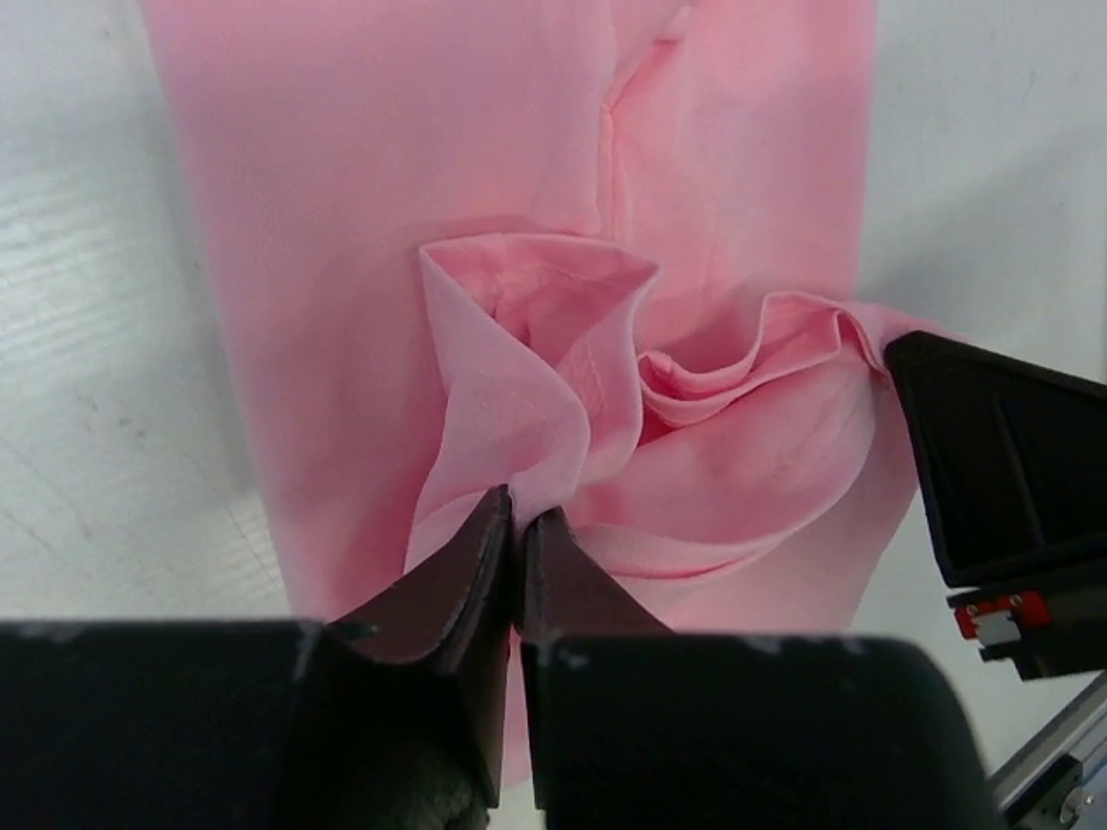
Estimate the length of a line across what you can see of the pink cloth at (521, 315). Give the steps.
Physical size ≈ 20.2 cm
Endpoints: (223, 315), (898, 315)
Size in pixels = 898 − 223 = 675 px
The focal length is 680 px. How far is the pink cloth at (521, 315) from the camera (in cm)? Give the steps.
Depth = focal length × physical size ÷ size in pixels = 680 × 20.2 ÷ 675 = 20.3 cm
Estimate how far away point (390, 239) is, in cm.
18.0
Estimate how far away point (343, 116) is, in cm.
16.8
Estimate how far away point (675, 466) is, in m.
0.210
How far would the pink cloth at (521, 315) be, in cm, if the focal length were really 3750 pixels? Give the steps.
Depth = focal length × physical size ÷ size in pixels = 3750 × 20.2 ÷ 675 = 112.2 cm
